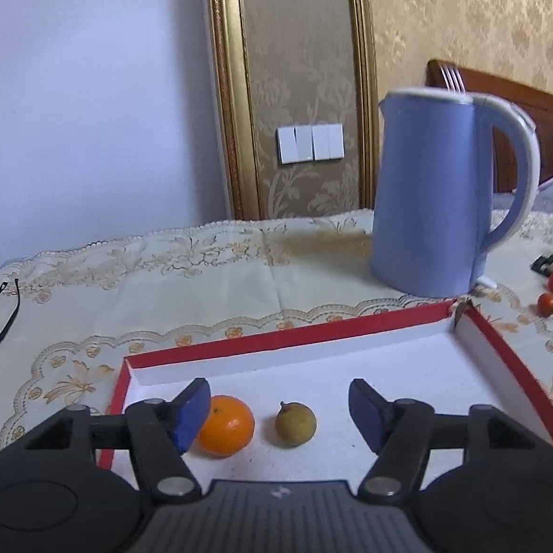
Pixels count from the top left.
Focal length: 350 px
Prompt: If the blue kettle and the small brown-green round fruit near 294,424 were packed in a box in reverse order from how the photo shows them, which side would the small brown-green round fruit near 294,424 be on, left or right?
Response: Right.

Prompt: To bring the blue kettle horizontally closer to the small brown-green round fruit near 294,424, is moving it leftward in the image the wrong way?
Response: No.

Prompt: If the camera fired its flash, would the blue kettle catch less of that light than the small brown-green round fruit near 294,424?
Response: Yes.

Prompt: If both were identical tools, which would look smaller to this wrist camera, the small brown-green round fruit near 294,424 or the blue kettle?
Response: The blue kettle.

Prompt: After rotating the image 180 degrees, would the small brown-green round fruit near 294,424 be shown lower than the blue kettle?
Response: No.

